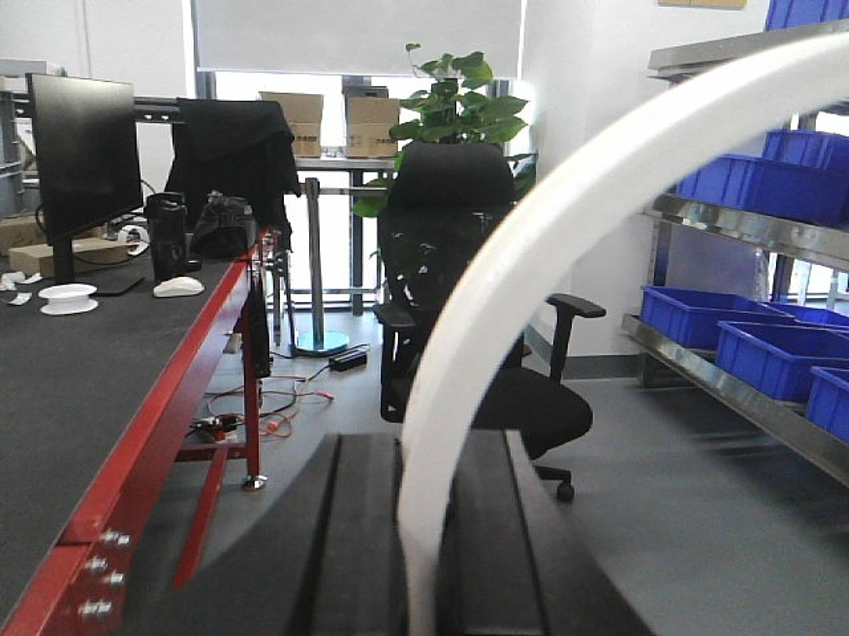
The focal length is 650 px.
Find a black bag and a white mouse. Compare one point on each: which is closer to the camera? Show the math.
Black bag: pixel (226, 232), depth: about 177.8 cm
White mouse: pixel (183, 285), depth: about 144.5 cm
Comparison: 144.5 < 177.8
Closer to the camera: white mouse
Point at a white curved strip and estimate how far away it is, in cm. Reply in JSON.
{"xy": [747, 96], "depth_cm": 7.5}
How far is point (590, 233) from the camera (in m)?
0.08
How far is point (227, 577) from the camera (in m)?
0.07
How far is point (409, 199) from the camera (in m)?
1.95
